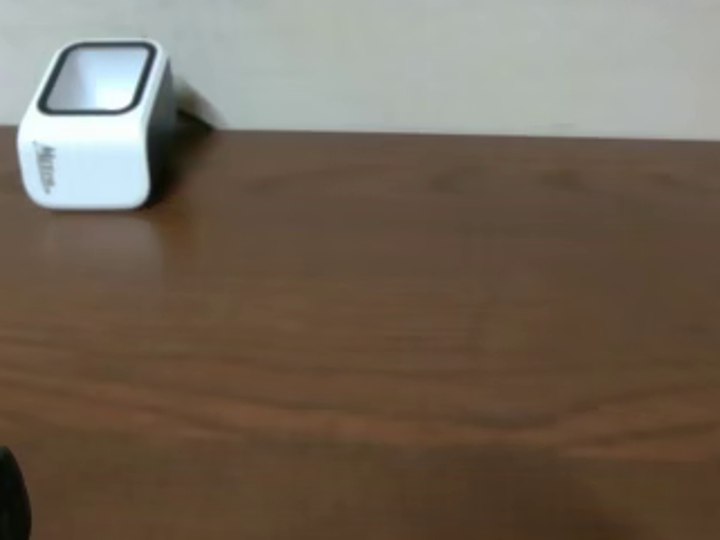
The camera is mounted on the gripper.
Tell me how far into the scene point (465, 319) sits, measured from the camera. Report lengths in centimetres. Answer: Approximately 39.3 centimetres.
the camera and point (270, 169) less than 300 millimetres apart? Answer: no
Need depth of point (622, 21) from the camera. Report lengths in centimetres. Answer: Maybe 54.0 centimetres.
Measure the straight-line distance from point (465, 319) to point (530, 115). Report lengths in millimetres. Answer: ~261 millimetres
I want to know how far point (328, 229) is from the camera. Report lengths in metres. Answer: Its depth is about 0.475 metres.
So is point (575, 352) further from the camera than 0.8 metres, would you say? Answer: no
